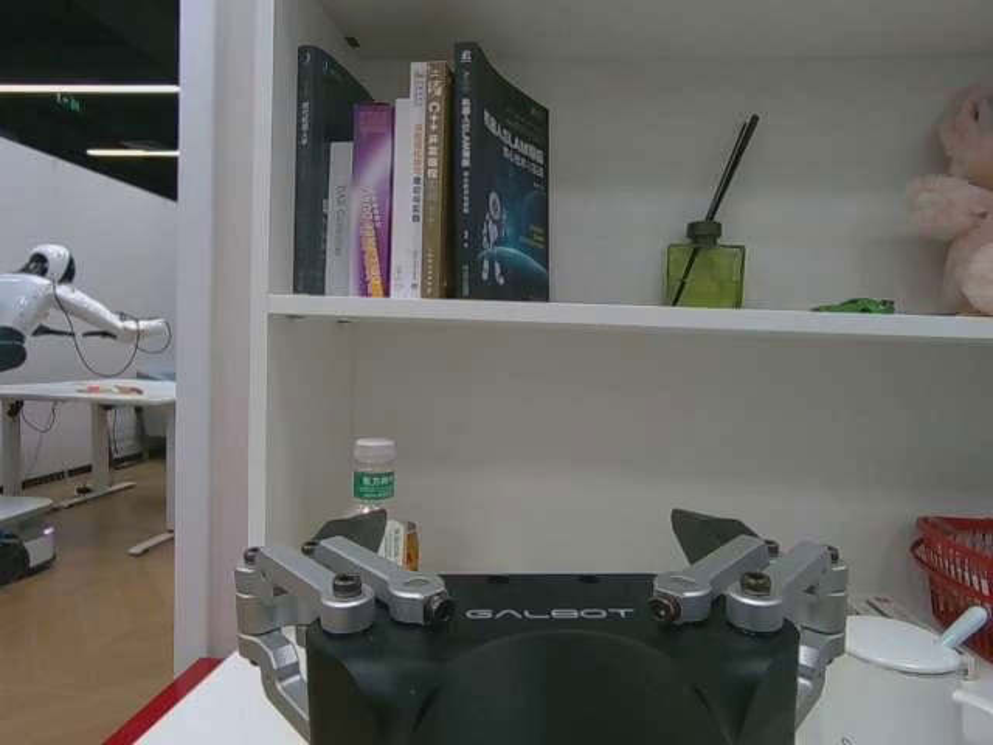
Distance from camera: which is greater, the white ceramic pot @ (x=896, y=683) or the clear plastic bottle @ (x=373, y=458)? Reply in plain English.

Depth comparison of the white ceramic pot @ (x=896, y=683) and the clear plastic bottle @ (x=373, y=458): the farther is the clear plastic bottle.

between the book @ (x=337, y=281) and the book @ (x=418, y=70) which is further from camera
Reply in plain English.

Of the book @ (x=337, y=281) and the book @ (x=418, y=70), the one with the larger depth is the book @ (x=337, y=281).

